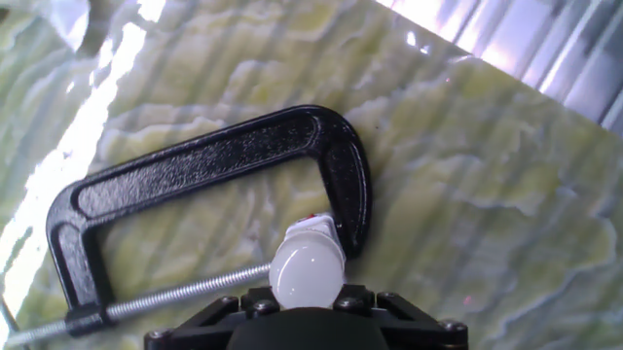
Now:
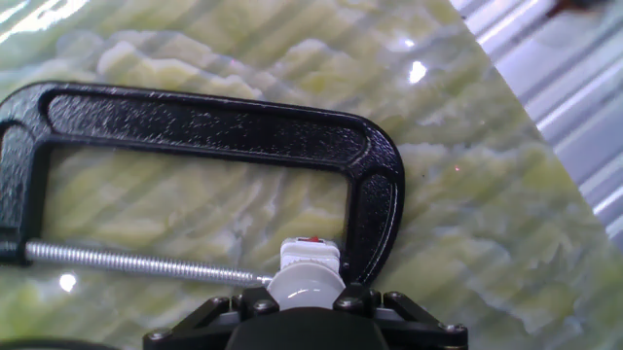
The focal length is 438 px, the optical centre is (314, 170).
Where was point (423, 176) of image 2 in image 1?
[377, 128]
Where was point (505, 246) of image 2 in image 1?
[472, 153]
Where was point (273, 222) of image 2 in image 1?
[275, 217]
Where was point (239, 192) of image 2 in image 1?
[241, 205]
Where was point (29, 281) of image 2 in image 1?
[124, 337]
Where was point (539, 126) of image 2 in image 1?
[458, 43]
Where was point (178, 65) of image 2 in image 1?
[154, 130]
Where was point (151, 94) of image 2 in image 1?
[144, 160]
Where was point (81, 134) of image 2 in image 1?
[107, 212]
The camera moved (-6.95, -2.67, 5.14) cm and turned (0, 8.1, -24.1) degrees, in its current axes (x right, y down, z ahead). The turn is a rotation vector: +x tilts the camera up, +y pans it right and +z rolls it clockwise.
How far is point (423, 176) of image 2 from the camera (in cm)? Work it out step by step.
Same point in image 1: (377, 128)
Lens distortion: small
With the camera's turn undone = (377, 128) rotated by (0, -8.1, 24.1) degrees = (328, 145)
Shift in x = 328 - 423 = -95 px
Pixels from centre = 328 - 314 = 14 px
Depth = (focal length * move right - pixels from centre * move ahead) / shift = (438 * (-6.95) - 14 * 5.14) / (-95) = (-3044.1 - 71.96) / (-95) = -3116.06 / (-95) = 32.8 cm
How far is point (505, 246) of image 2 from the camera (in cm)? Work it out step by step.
Same point in image 1: (472, 153)
Lens distortion: small
With the camera's turn undone = (472, 153) rotated by (0, -8.1, 24.1) degrees = (400, 205)
Shift in x = 400 - 505 = -105 px
Pixels from centre = 400 - 314 = 86 px
Depth = (focal length * move right - pixels from centre * move ahead) / shift = (438 * (-6.95) - 86 * 5.14) / (-105) = (-3044.1 - 442.04) / (-105) = -3486.14 / (-105) = 33.2 cm
